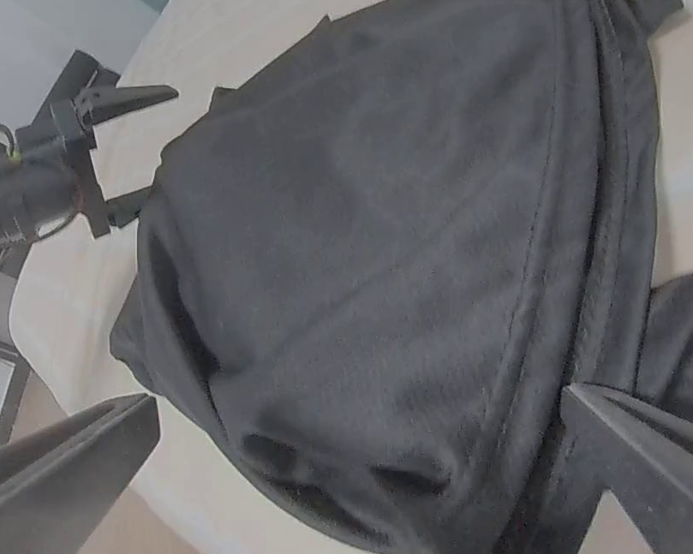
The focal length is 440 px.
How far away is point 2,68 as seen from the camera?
1792 mm

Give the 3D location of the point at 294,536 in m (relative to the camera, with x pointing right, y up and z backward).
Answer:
(-0.020, -0.101, -0.165)

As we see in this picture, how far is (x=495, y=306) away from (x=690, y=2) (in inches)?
5.22

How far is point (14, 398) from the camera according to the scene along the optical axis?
2.044 metres

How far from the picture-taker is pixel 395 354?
0.137 meters

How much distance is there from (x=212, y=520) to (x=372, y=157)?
0.182 meters

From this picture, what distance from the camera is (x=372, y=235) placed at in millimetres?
160

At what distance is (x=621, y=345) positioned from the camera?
0.100m

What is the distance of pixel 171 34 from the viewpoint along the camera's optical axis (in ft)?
2.220

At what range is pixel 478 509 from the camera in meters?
0.107

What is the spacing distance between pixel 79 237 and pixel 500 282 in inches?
22.76

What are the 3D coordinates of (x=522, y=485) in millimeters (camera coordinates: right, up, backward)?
(42, -52, -103)

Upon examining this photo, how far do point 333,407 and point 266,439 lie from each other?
1.24 inches

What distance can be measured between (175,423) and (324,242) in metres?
0.144

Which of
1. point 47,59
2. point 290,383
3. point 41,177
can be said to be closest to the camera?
point 290,383

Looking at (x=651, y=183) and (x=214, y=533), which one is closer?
(x=651, y=183)

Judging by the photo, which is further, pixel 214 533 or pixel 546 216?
pixel 214 533

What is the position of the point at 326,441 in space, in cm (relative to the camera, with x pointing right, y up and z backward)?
(-0.6, -5.3, -14.2)

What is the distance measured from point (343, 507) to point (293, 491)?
0.019 metres

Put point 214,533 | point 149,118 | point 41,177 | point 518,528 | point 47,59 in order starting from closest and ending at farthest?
1. point 518,528
2. point 214,533
3. point 41,177
4. point 149,118
5. point 47,59

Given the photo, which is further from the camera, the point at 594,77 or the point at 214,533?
the point at 214,533

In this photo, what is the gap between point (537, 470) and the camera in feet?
0.344

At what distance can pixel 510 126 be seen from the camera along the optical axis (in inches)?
5.35
